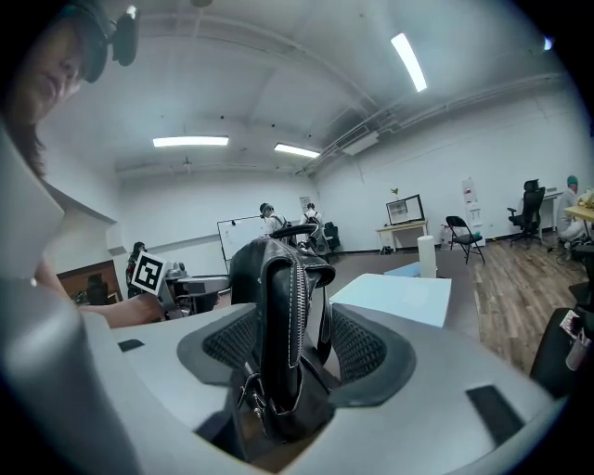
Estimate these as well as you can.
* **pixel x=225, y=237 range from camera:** 10.2 ft
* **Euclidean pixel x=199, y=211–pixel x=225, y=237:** 3.0 ft
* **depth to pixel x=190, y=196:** 9.3 ft
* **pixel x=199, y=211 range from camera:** 9.6 ft
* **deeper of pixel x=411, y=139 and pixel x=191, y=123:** Pixel x=411, y=139
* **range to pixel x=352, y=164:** 12.6 ft
